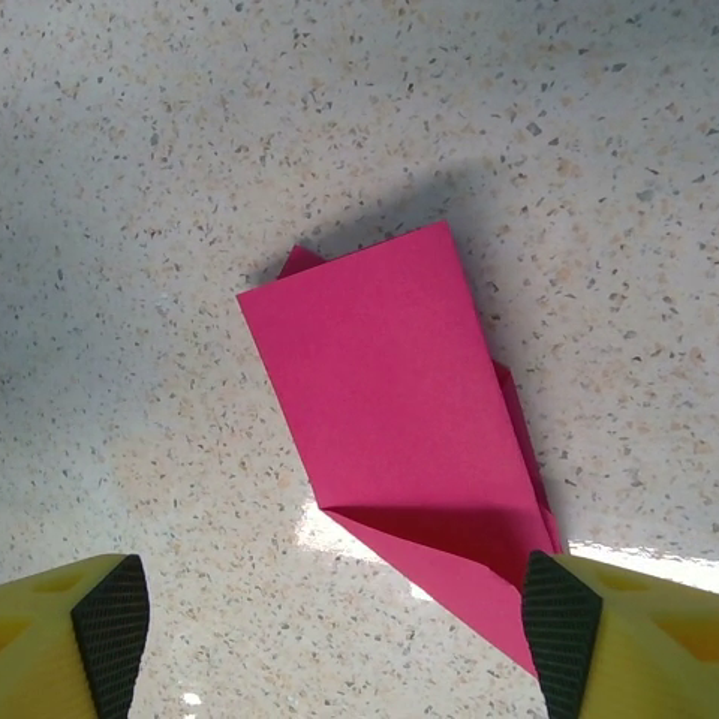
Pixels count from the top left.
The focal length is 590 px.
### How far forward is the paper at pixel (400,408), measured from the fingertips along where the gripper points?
about 116 mm

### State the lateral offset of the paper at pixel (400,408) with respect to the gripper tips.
right by 25 mm

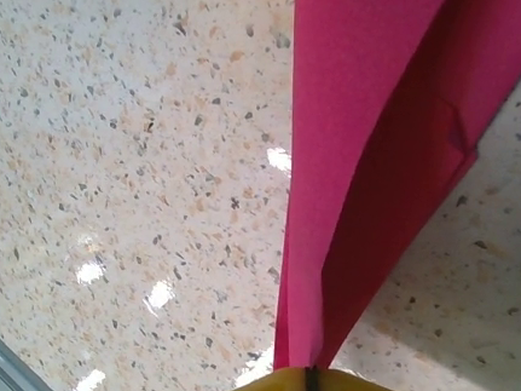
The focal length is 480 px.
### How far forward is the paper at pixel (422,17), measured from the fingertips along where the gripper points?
about 15 mm

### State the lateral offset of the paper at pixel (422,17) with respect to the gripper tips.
right by 18 mm

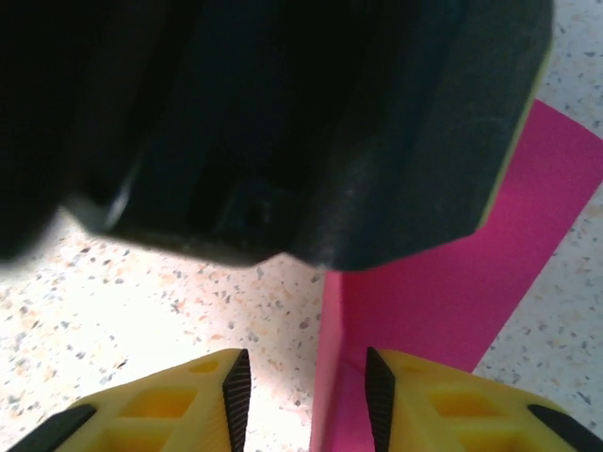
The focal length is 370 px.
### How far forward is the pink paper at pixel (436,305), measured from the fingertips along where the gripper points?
about 32 mm

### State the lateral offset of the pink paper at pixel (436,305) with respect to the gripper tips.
right by 44 mm

